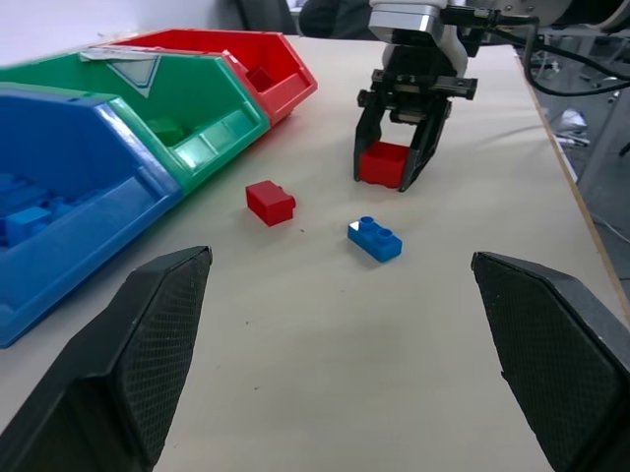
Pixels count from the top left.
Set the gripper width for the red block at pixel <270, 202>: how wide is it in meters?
0.023 m.
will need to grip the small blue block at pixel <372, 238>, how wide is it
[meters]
0.016 m.
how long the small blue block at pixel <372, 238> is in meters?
0.033 m.
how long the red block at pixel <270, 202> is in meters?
0.034 m.
